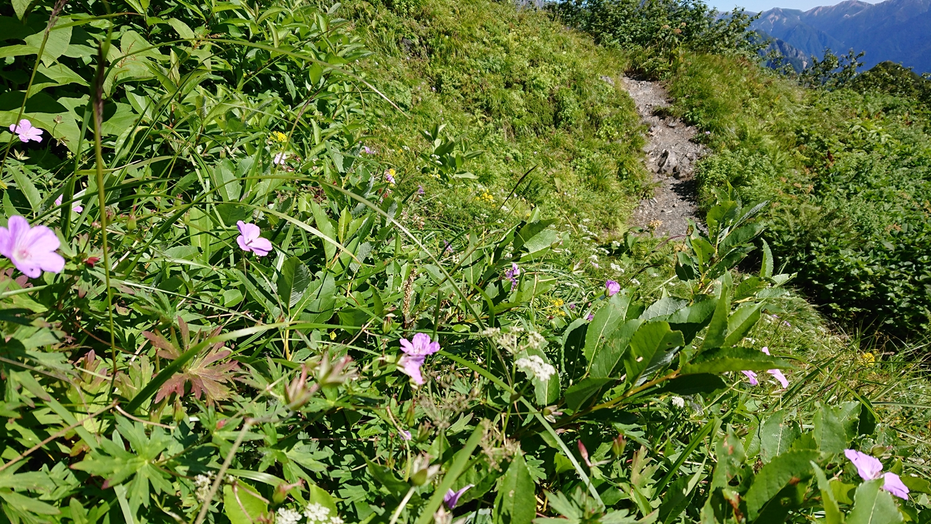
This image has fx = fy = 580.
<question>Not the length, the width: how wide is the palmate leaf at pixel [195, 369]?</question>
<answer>6.5 cm</answer>
